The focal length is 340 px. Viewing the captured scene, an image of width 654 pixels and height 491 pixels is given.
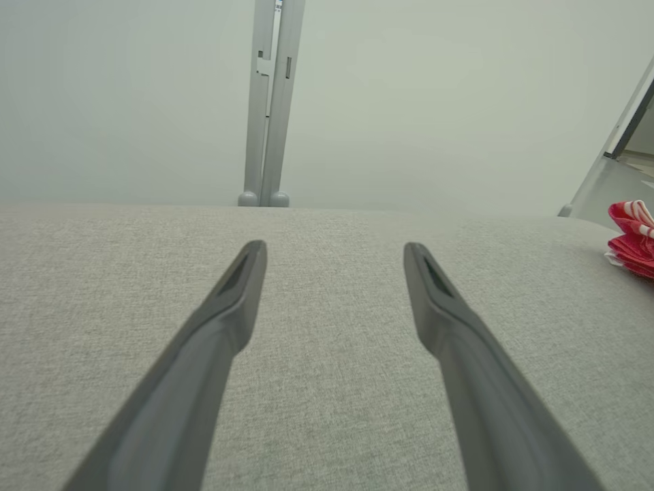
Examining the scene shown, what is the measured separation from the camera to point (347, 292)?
0.846 feet

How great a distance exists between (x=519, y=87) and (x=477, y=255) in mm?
632

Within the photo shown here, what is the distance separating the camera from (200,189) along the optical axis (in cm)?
63.8

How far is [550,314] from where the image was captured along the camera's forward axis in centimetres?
28.4

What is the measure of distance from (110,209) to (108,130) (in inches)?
12.23

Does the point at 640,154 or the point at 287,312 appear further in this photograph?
the point at 640,154

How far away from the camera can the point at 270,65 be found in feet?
1.843

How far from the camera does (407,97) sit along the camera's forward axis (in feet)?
2.228

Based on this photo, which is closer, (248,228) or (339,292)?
(339,292)

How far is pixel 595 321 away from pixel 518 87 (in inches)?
26.78

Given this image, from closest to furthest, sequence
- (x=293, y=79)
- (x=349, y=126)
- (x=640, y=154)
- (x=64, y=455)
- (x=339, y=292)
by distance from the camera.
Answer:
(x=64, y=455) → (x=339, y=292) → (x=293, y=79) → (x=349, y=126) → (x=640, y=154)

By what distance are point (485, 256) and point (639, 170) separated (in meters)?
3.952

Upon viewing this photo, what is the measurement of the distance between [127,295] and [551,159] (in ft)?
3.528

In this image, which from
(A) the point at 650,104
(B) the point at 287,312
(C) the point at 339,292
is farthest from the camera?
(A) the point at 650,104

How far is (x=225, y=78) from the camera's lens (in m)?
0.550

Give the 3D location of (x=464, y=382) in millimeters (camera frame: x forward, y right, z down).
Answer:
(67, 28, 27)

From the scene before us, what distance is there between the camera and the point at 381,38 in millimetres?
600

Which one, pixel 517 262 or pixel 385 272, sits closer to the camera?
pixel 385 272

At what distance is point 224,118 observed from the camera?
1.916ft

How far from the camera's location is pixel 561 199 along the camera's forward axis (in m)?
1.026

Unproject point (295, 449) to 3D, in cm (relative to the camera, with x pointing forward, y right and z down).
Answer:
(16.0, -1.5, 9.8)

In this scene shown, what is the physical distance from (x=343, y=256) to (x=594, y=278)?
287 millimetres

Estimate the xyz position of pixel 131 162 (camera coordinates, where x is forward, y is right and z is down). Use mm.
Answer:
(571, -344, -146)
